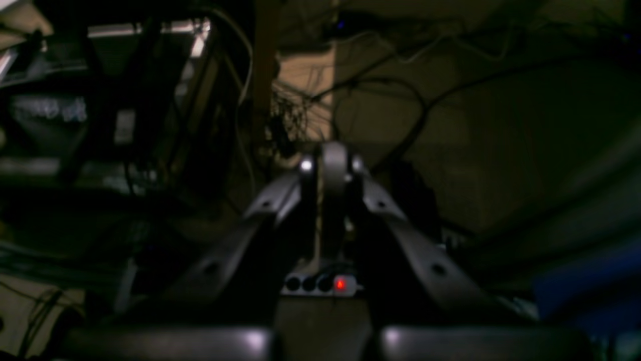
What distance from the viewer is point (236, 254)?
0.216 feet

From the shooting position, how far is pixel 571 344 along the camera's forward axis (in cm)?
3.9

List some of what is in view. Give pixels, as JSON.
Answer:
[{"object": "power strip", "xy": [321, 284]}]

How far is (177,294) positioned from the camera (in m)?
0.054
